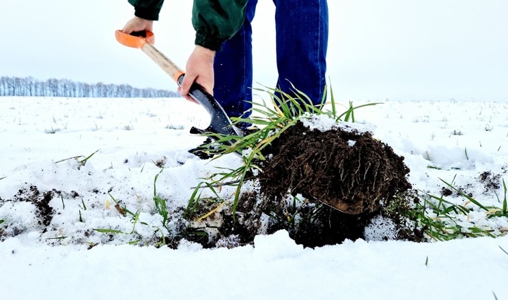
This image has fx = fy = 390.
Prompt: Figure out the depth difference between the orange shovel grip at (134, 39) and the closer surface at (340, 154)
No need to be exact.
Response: Roughly 746 millimetres.

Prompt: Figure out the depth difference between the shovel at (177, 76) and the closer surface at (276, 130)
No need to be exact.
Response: Roughly 418 millimetres.

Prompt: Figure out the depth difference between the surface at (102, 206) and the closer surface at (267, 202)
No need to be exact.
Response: Roughly 114 millimetres.

